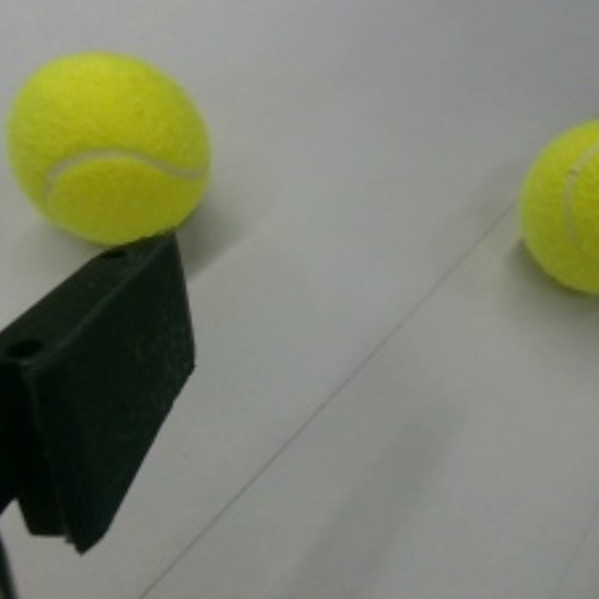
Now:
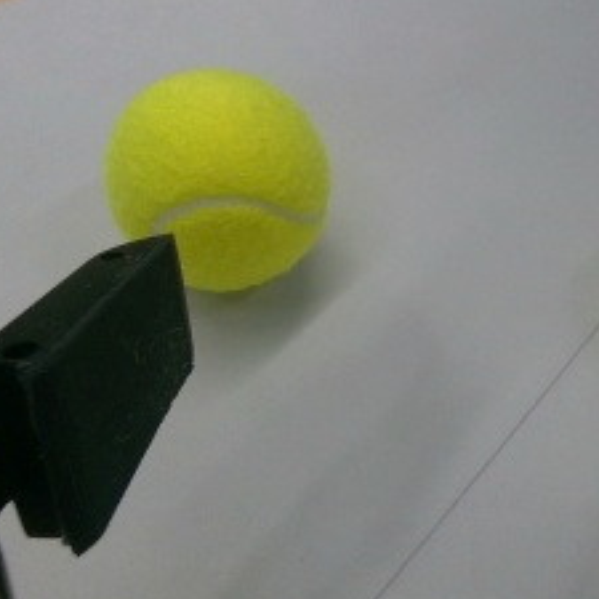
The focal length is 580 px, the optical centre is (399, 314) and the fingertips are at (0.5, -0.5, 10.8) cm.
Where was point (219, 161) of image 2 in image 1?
[101, 119]
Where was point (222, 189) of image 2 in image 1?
[105, 143]
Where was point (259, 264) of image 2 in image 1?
[144, 213]
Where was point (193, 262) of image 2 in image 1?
[85, 209]
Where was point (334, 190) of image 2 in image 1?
[213, 155]
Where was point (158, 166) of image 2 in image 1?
[48, 125]
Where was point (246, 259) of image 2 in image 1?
[131, 206]
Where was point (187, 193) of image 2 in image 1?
[74, 146]
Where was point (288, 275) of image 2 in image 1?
[178, 229]
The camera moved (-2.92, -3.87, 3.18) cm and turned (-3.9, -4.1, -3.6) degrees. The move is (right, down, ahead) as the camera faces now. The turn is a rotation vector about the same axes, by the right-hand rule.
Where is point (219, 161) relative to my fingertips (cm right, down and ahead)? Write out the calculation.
Same point in image 1: (101, 119)
Lens distortion: small
With the camera's turn undone = (101, 119) rotated by (3.9, 4.1, 3.6) degrees = (158, 64)
Parallax in y = 64 - 161 = -97 px
Pixels from centre = 64 - 314 = -250 px
Depth = (focal length × move down - pixels from centre × move ahead) / parallax = (580 × (-3.87) - (-250) × 3.18) / (-97) = (-2244.6 - (-795)) / (-97) = -1449.6 / (-97) = 14.9 cm
Right of the camera = (x - centre x) × depth / focal length = (219 - 399) × 14.9 / 580 = -4.6 cm
Down from the camera = (y - centre y) × depth / focal length = (161 - 314) × 14.9 / 580 = -3.9 cm
From the fingertips = (right, down, depth) - fingertips = (-4.6, -3.9, 14.9) - (0.5, -0.5, 10.8) = (-5.1, -3.4, 4.1) cm
Would the fingertips close on that exact spot? no
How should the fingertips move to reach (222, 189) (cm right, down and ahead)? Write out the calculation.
Same point in image 1: (105, 143)
Lens distortion: small
With the camera's turn undone = (105, 143) rotated by (3.9, 4.1, 3.6) degrees = (162, 89)
Parallax in y = 89 - 189 = -100 px
Pixels from centre = 89 - 314 = -225 px
Depth = (focal length × move down - pixels from centre × move ahead) / parallax = (580 × (-3.87) - (-225) × 3.18) / (-100) = (-2244.6 - (-715.5)) / (-100) = -1529.1 / (-100) = 15.3 cm
Right of the camera = (x - centre x) × depth / focal length = (222 - 399) × 15.3 / 580 = -4.7 cm
Down from the camera = (y - centre y) × depth / focal length = (189 - 314) × 15.3 / 580 = -3.3 cm
From the fingertips = (right, down, depth) - fingertips = (-4.7, -3.3, 15.3) - (0.5, -0.5, 10.8) = (-5.2, -2.8, 4.5) cm
Would the fingertips close on that exact spot? no
